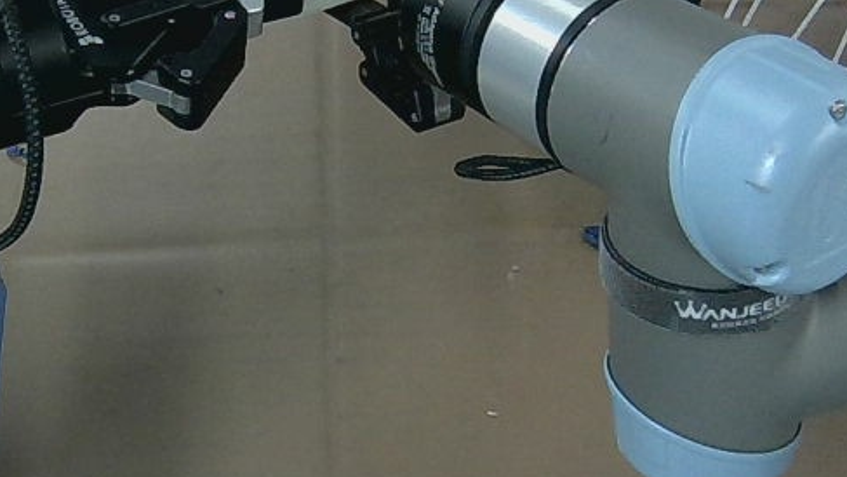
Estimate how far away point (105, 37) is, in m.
0.527
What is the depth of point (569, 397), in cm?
82.9
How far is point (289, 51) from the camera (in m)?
0.953
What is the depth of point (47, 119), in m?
0.517
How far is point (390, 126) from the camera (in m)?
0.920
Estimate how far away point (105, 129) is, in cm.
94.0
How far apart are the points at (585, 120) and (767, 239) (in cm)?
8.2
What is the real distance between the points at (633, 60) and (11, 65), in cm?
24.5
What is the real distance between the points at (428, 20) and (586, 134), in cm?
10.6
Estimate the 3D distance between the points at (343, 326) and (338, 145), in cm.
14.6
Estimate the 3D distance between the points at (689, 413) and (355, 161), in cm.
47.7
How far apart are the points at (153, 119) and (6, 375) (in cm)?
22.6
